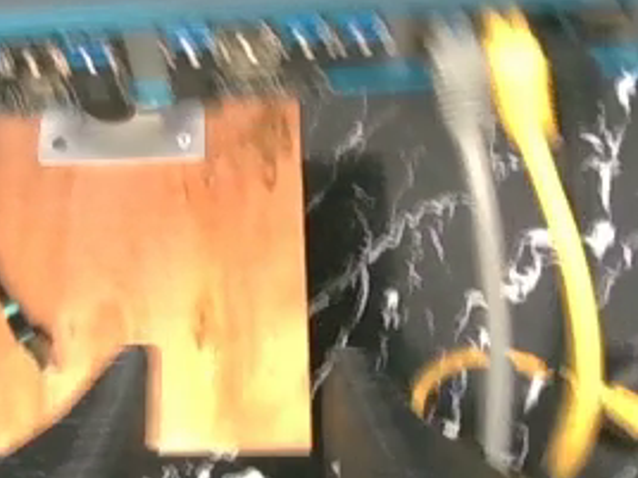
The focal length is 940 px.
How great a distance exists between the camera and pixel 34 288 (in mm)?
517

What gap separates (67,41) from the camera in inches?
9.12

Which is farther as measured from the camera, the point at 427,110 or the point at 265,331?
the point at 427,110

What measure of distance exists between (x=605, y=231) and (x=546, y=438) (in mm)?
133

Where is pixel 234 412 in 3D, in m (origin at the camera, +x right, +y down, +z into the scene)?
(-0.046, 0.093, 0.496)

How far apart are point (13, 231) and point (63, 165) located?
51 mm

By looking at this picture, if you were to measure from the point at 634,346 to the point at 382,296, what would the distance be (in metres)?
0.144

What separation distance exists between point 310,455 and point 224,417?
0.166 ft

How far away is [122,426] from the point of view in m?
0.117

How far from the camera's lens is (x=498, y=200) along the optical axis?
0.570 m

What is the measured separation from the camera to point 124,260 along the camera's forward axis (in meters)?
0.527

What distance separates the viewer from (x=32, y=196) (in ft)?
1.773

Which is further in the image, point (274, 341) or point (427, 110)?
point (427, 110)

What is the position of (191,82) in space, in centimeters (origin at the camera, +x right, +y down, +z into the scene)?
(-3.3, -4.0, 23.9)

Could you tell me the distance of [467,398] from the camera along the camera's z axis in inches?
20.42

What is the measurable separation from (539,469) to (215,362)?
182mm

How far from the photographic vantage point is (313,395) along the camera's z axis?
51.2 centimetres

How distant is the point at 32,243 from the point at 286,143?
0.162 m

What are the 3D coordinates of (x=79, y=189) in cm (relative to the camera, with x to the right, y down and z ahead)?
(-14.2, -2.9, 54.4)

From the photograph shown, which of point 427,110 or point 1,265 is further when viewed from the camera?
point 427,110

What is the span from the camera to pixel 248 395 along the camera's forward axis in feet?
1.640
